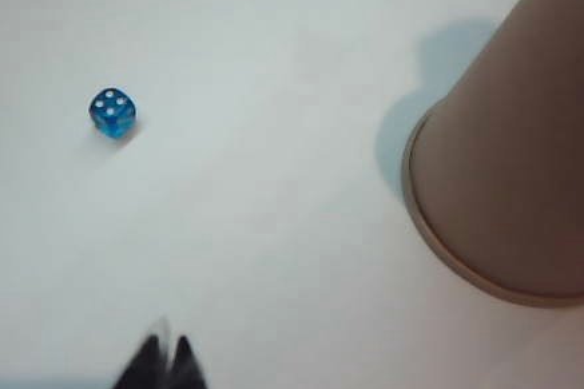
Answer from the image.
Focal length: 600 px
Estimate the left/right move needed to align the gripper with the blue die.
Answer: left by 2.8 centimetres
